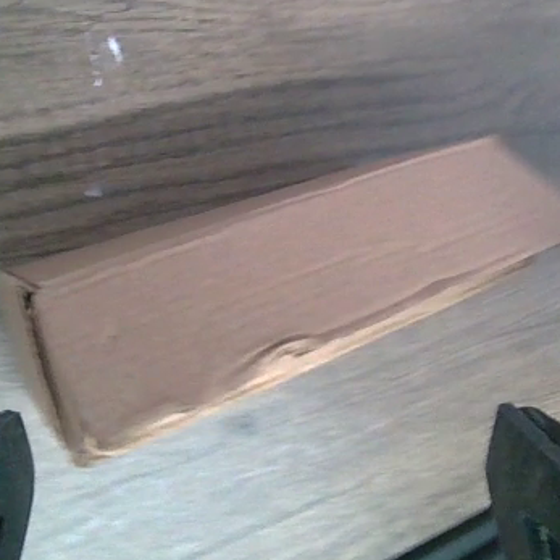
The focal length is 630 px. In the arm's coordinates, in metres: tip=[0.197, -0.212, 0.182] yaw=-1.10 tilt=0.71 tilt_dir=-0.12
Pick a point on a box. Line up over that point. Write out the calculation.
Box: pixel (150, 326)
Where the gripper would land: (152, 396)
Error right in the picture ~ 0.002 m
Error up in the picture ~ 0.016 m
Picture right, in the arm's axes = (cos(yaw), sin(yaw)) = (cos(-1.10), sin(-1.10)) = (0.454, -0.891)
Picture up, in the arm's axes = (-sin(yaw), cos(yaw)) = (0.891, 0.454)
Move = error right * picture right + error up * picture up = 0.002 * (0.454, -0.891) + 0.016 * (0.891, 0.454) = (0.015, 0.005) m
New position = tip + move = (0.197, -0.212) + (0.015, 0.005) = (0.212, -0.207) m
Distance to move = sqrt(0.015**2 + 0.005**2) = 0.016 m
Lined up to begin with (within 0.02 m)? 0.016 < 0.02, so yes
